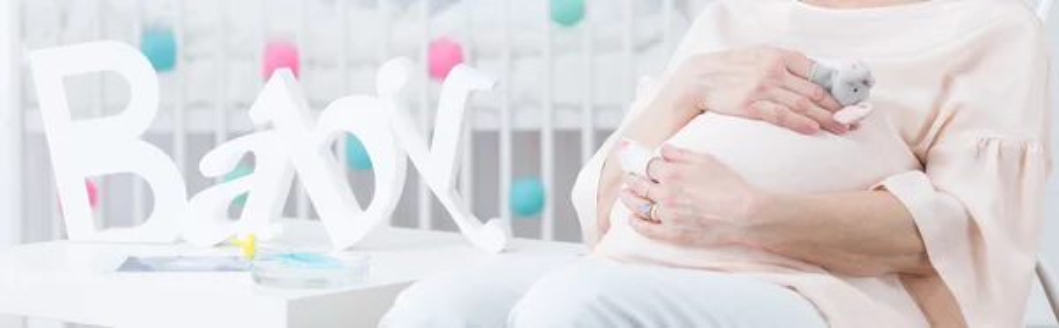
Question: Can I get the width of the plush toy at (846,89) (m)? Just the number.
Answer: 0.048

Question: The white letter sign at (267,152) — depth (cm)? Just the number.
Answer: 294.6

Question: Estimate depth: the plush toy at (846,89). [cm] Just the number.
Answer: 230.1

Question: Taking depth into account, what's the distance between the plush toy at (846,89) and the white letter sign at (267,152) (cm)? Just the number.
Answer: 95.0

